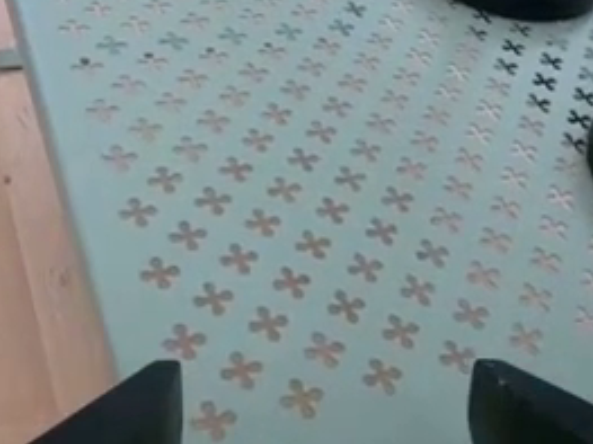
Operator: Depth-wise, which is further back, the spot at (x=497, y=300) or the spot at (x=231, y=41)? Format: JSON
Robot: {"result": "spot at (x=231, y=41)"}
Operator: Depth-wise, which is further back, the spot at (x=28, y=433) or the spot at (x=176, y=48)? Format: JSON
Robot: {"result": "spot at (x=28, y=433)"}
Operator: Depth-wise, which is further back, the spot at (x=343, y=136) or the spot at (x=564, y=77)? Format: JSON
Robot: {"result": "spot at (x=564, y=77)"}
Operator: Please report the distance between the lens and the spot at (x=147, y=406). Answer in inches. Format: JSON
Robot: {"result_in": 3.4}
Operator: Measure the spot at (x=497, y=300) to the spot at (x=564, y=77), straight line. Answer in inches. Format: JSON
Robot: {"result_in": 3.4}
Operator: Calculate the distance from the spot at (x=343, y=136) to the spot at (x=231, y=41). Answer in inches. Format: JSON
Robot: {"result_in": 1.6}
